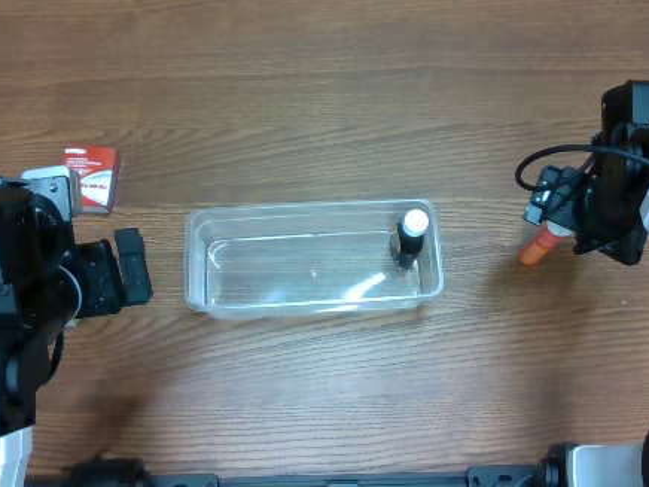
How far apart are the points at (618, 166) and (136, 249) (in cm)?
42.2
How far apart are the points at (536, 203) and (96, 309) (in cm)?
47.8
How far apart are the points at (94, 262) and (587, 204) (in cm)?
48.4
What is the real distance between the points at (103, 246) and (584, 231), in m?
0.492
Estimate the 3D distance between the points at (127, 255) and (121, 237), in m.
0.017
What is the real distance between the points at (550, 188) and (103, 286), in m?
0.487
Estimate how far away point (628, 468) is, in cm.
56.5
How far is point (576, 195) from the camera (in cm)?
73.1
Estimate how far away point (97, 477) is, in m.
0.678
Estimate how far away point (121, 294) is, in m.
0.583
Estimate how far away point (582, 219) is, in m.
0.714
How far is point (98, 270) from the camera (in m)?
0.571
